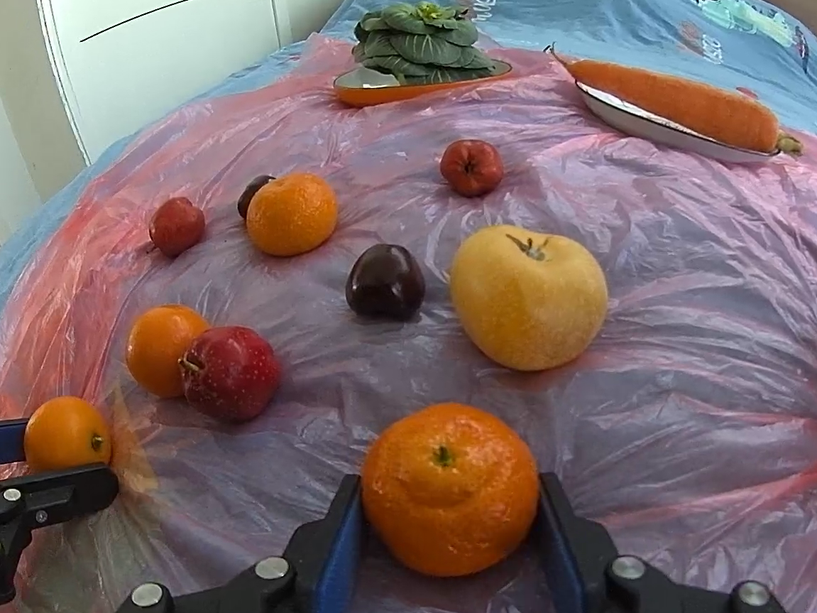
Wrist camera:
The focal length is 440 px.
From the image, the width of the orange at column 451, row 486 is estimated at 4.2 cm.
